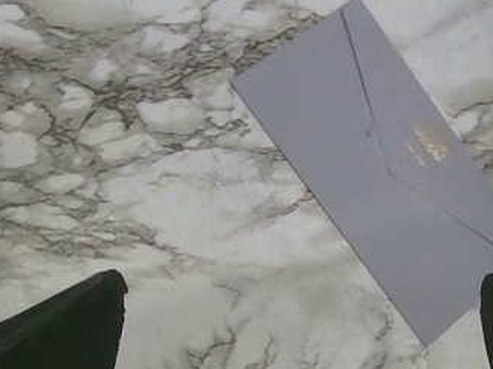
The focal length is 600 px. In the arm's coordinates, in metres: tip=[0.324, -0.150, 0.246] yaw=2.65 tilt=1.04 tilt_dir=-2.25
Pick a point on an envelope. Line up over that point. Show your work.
Envelope: at (335, 98)
Where the gripper would land: (203, 290)
Error right in the image ≈ 0.083 m
Error up in the image ≈ 0.129 m
Image right, in the arm's axes = (cos(yaw), sin(yaw)) = (cos(2.65), sin(2.65)) = (-0.882, 0.472)
Image up, in the arm's axes = (-sin(yaw), cos(yaw)) = (-0.472, -0.882)
Move = error right * image right + error up * image up = 0.083 * (-0.882, 0.472) + 0.129 * (-0.472, -0.882) = (-0.134, -0.075) m
Target = tip + move = (0.324, -0.150) + (-0.134, -0.075) = (0.190, -0.225) m
Length of the move = sqrt((-0.134)^2 + (-0.075)^2) = 0.154 m
Lined up to begin with (within 0.02 m)? 0.154 >= 0.02, so no
